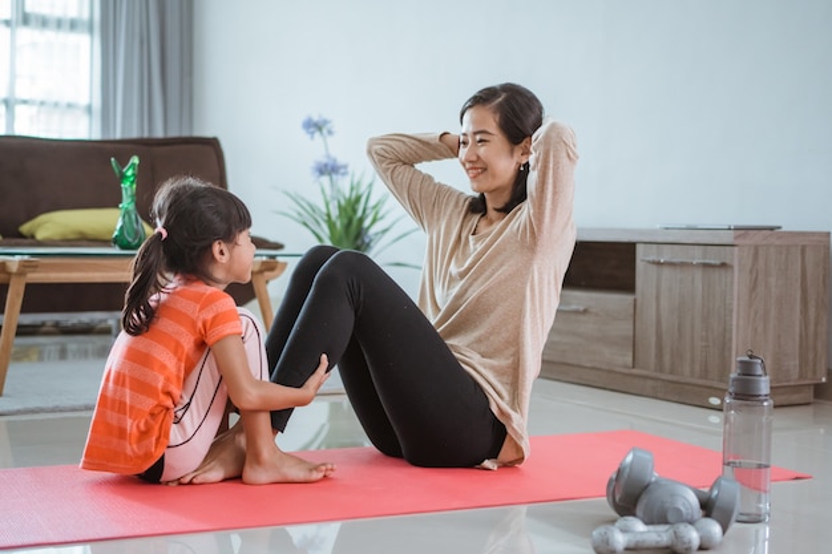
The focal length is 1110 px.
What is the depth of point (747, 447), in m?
1.85
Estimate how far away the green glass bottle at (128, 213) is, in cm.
389.3
